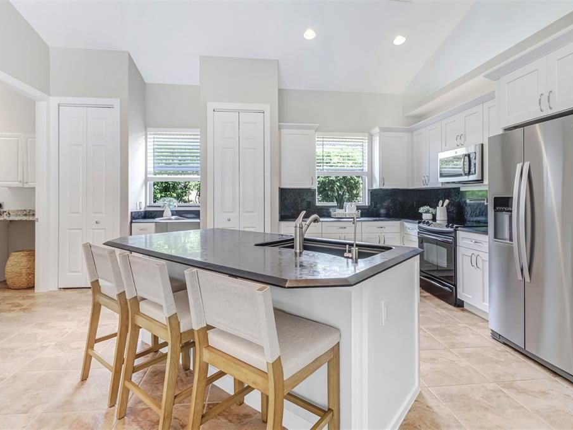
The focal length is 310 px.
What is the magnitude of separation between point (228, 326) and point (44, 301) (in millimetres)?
3836

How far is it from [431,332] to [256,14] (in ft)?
13.4

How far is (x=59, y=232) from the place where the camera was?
167 inches

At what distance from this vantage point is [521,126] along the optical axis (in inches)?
103

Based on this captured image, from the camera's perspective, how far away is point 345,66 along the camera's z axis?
187 inches

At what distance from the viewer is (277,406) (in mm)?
1122

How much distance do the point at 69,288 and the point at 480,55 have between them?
622 cm

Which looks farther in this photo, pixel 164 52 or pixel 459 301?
pixel 164 52

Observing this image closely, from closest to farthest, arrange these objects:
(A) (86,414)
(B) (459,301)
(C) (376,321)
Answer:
(C) (376,321) → (A) (86,414) → (B) (459,301)

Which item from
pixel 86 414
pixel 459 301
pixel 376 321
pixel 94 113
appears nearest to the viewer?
pixel 376 321

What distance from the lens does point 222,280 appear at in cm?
118

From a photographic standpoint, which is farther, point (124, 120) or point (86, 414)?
point (124, 120)

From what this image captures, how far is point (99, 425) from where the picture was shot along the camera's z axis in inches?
68.3

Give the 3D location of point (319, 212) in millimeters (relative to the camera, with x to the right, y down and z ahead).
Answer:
(566, -37, 5250)

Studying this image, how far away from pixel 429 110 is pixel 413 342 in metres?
4.16

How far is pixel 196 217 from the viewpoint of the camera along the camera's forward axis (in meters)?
5.16

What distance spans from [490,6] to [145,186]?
538 cm

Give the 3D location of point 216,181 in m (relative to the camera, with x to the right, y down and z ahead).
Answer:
(-0.96, -0.46, 4.30)

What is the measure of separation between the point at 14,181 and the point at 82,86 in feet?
5.62

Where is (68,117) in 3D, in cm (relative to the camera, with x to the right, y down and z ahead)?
(-295, -132, 424)

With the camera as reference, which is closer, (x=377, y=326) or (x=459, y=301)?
(x=377, y=326)

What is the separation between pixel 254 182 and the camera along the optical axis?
4.37 meters

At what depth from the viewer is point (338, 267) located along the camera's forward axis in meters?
1.40
